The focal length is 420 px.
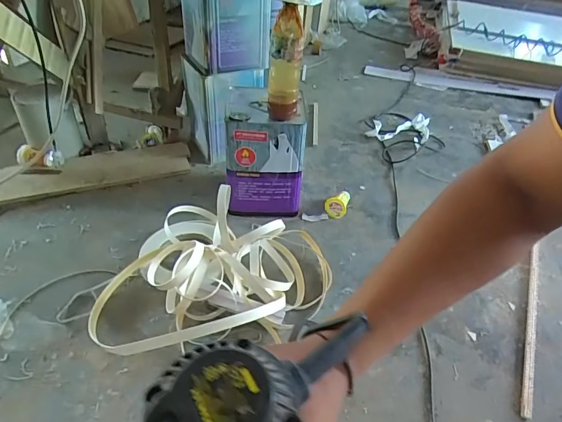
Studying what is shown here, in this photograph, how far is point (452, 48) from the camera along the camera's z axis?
2.39m

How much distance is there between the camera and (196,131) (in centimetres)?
157.6

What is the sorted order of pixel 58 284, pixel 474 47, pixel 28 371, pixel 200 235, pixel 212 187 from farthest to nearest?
1. pixel 474 47
2. pixel 212 187
3. pixel 200 235
4. pixel 58 284
5. pixel 28 371

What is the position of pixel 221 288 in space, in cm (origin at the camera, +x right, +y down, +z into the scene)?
(-14.4, 18.8, 102.7)

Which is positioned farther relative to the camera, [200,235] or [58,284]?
[200,235]

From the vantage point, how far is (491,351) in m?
1.02

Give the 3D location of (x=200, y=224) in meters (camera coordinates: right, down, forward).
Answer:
(-0.250, 0.040, 1.304)

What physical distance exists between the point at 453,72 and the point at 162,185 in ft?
6.23

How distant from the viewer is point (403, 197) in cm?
149.4

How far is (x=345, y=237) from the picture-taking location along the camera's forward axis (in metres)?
1.32

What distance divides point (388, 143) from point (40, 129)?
1.32m

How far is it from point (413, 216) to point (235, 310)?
71.8 cm

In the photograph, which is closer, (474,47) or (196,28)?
(196,28)

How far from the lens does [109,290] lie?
109.2 centimetres

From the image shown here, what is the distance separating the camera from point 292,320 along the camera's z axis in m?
1.07

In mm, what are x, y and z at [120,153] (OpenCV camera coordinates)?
(-604, -218, 1593)

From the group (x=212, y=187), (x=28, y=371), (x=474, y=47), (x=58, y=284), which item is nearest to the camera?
(x=28, y=371)

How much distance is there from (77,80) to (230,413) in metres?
1.47

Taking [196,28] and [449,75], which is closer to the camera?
[196,28]

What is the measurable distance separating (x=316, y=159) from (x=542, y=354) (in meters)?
0.98

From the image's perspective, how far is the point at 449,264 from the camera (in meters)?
0.33

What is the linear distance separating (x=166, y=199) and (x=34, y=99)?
54.9 cm

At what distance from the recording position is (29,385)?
3.033 ft
